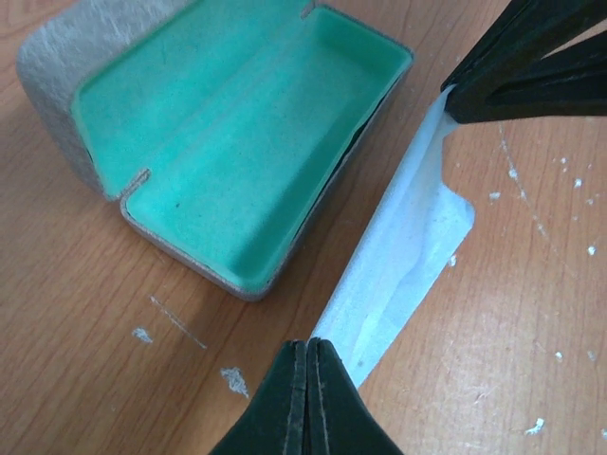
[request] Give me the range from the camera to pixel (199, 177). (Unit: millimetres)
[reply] 165 millimetres
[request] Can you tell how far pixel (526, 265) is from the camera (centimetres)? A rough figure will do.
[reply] 18 centimetres
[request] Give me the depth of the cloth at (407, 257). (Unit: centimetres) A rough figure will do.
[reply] 16 centimetres
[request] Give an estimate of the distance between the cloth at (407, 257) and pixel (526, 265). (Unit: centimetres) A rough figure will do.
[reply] 7 centimetres
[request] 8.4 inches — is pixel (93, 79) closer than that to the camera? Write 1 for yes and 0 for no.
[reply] 1
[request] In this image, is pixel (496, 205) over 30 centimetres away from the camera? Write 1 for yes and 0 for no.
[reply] 0
